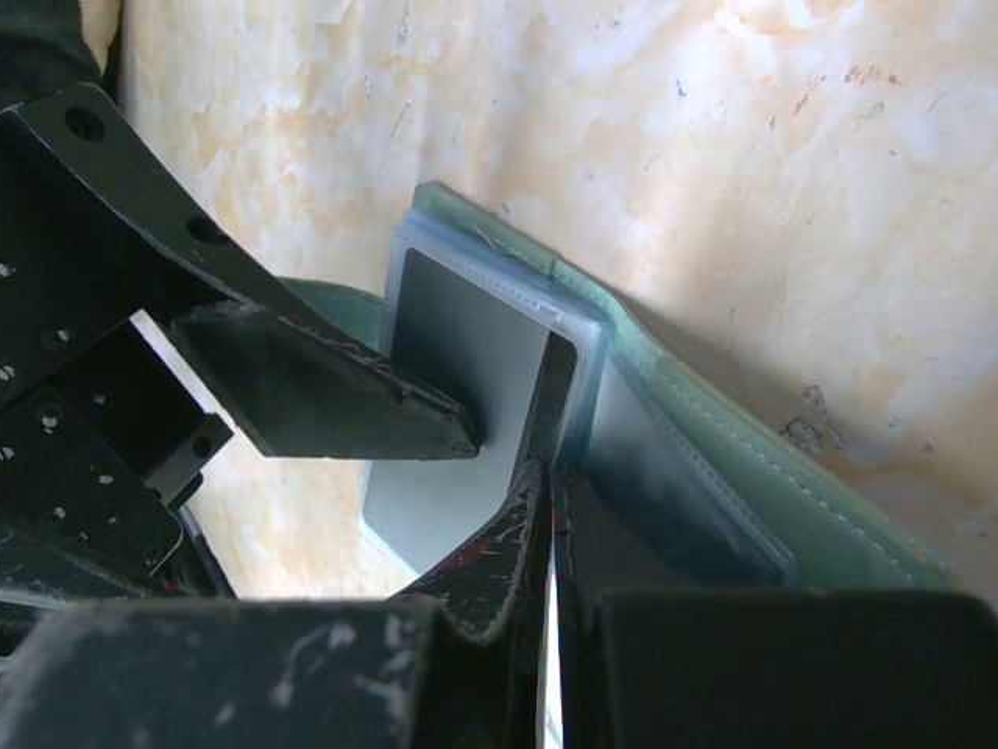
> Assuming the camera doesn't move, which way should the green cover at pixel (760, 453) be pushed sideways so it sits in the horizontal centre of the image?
left
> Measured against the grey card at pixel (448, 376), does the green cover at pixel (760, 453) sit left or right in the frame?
right
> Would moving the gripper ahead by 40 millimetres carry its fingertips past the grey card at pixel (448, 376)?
Yes
